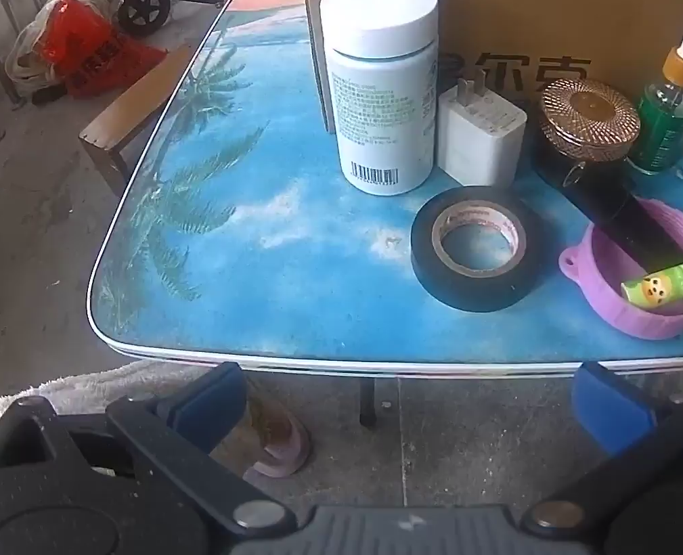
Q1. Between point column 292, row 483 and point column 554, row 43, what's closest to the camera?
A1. point column 554, row 43

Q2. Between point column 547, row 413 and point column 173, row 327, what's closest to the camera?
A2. point column 173, row 327

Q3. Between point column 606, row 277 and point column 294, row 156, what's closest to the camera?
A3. point column 606, row 277

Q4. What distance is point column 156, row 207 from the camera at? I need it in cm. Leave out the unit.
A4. 30.0

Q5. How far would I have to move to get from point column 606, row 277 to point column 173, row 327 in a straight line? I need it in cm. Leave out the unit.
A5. 22.1

